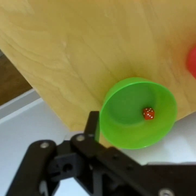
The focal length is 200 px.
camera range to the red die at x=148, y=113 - 333 mm
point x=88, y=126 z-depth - 133 mm
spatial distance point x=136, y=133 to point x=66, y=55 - 174 mm
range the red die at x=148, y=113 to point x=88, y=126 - 220 mm
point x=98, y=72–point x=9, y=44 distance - 126 mm
